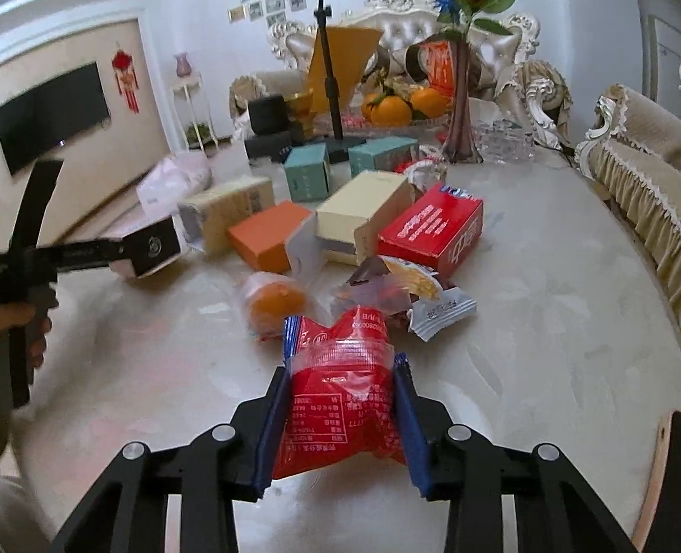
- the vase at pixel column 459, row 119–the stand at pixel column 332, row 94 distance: 22 centimetres
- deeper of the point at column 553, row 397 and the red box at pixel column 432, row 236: the red box at pixel column 432, row 236
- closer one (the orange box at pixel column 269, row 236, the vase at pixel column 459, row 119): the orange box
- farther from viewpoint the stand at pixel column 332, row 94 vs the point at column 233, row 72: the point at column 233, row 72
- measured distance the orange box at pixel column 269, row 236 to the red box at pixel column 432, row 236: 13 centimetres
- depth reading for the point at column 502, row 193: 34 centimetres
